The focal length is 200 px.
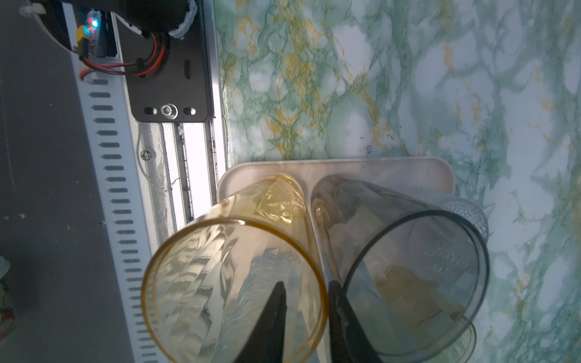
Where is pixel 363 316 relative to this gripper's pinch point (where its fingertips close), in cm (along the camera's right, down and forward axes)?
(3.4, 2.6, 2.4)

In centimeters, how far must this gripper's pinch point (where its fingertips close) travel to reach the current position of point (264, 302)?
3.5

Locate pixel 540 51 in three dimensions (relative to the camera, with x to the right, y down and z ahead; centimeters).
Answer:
(27.0, -13.5, 23.4)

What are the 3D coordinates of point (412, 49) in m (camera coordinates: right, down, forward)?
(0.113, -0.127, 0.218)

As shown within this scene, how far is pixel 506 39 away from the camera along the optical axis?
227 millimetres

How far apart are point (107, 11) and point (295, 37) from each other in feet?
0.553

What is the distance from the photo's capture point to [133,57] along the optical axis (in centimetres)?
18.4

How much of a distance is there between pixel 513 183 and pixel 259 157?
323 millimetres

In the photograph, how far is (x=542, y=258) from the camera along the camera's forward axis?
0.294 m

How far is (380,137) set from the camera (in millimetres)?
232

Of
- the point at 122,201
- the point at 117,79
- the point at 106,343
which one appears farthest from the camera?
the point at 106,343

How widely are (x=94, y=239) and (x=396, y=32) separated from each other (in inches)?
14.95

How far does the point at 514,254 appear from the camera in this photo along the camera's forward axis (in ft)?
0.940

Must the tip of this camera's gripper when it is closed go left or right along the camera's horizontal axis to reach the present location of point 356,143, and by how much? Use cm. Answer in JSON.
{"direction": "right", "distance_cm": 5.8}

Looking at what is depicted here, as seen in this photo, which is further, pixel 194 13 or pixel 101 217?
pixel 101 217

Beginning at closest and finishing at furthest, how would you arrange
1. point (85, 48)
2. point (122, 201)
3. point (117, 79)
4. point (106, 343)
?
point (85, 48), point (117, 79), point (122, 201), point (106, 343)

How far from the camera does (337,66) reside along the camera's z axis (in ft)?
0.697

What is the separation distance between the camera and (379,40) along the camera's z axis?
21.2cm

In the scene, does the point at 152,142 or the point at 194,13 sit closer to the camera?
the point at 194,13

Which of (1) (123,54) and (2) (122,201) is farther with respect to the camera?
(2) (122,201)

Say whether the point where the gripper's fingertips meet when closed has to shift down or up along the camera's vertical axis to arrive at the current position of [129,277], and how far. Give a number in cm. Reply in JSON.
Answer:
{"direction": "down", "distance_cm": 5.7}

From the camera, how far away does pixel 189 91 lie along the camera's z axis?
194mm

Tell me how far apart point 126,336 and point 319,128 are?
1.061ft

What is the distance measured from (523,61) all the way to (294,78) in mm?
265

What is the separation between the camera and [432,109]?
0.765ft

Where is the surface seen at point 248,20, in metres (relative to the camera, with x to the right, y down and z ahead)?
(-0.055, -0.140, 0.195)

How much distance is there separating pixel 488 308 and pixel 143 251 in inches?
18.38
